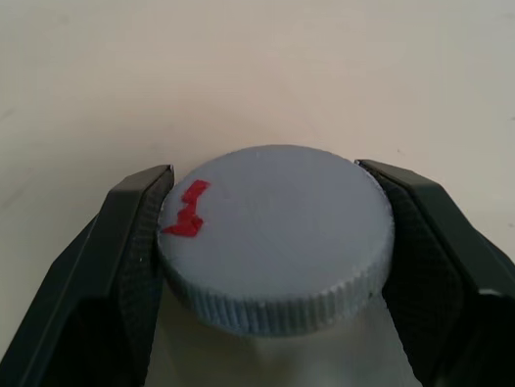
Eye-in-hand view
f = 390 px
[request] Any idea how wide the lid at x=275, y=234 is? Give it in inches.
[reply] approximately 1.8 inches
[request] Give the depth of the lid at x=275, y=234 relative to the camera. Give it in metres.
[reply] approximately 0.073 metres
